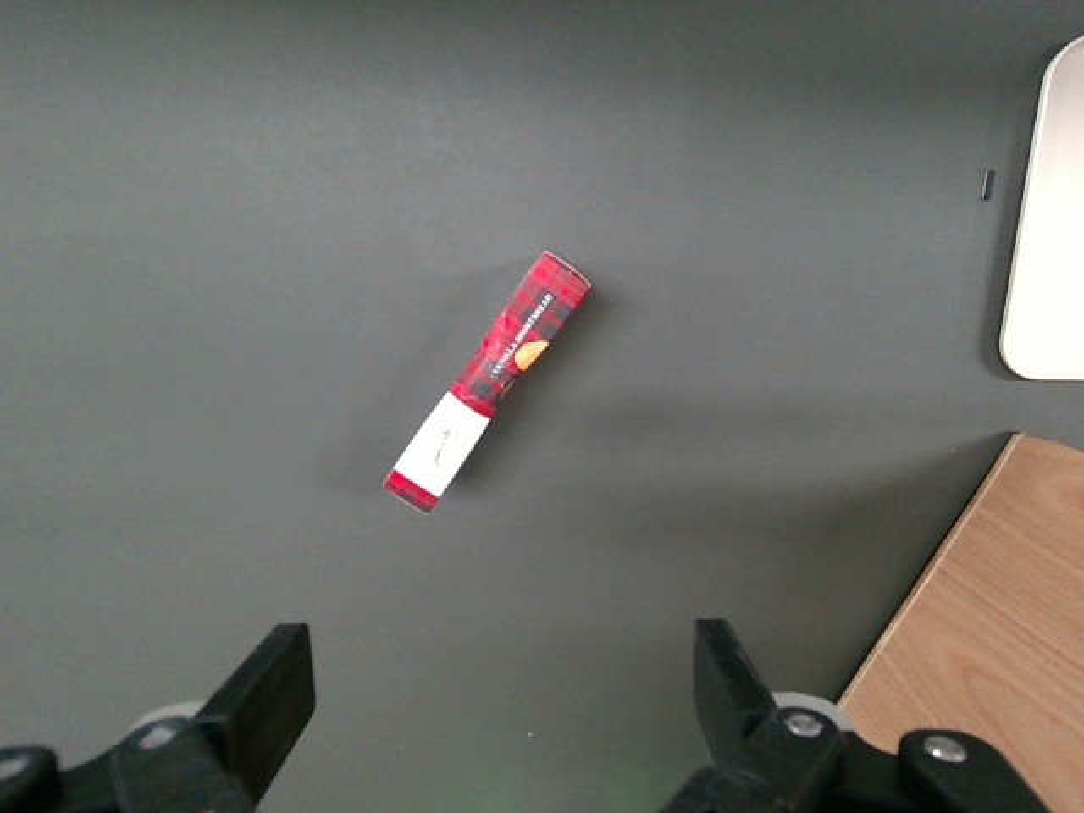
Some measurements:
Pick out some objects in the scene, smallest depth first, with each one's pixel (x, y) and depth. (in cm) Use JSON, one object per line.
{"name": "red snack bar", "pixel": [551, 290], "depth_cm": 46.3}
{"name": "wooden board", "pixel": [988, 642], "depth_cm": 51.3}

